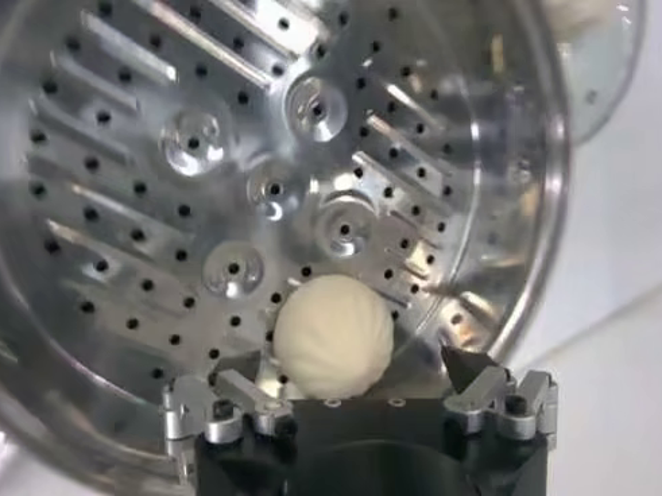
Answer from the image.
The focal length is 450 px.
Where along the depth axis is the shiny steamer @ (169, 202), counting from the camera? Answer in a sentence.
The camera sees the shiny steamer @ (169, 202) at a depth of 23.8 cm.
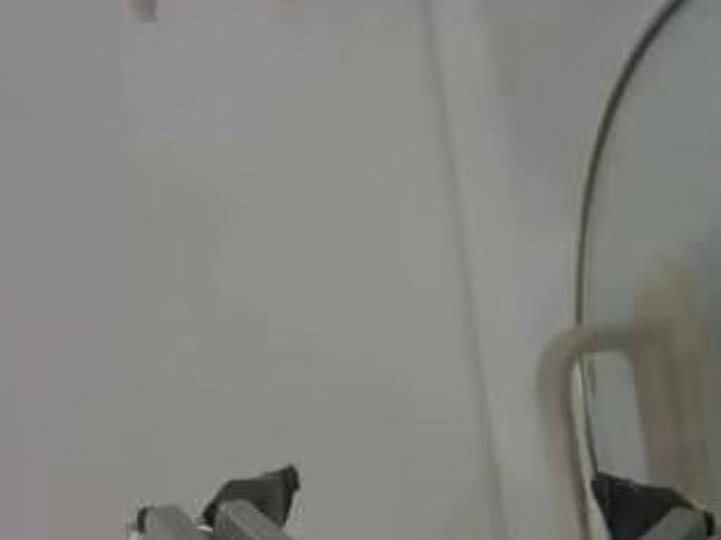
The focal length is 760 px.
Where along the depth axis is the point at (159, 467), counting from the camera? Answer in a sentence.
The camera sees the point at (159, 467) at a depth of 59.4 cm.
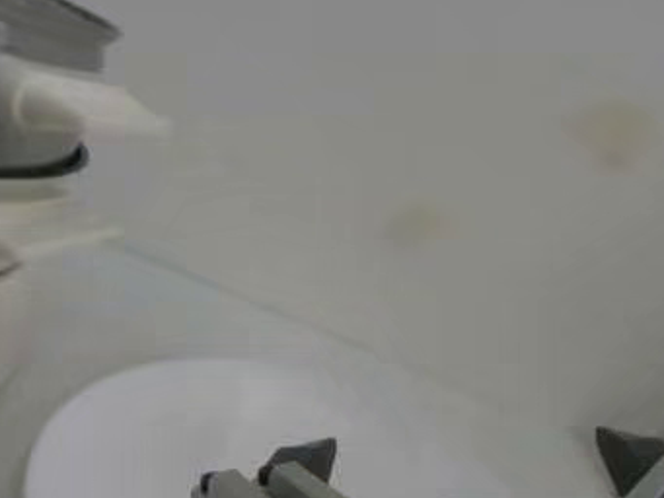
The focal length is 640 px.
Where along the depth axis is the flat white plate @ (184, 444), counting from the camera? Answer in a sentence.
The camera sees the flat white plate @ (184, 444) at a depth of 40.5 cm.
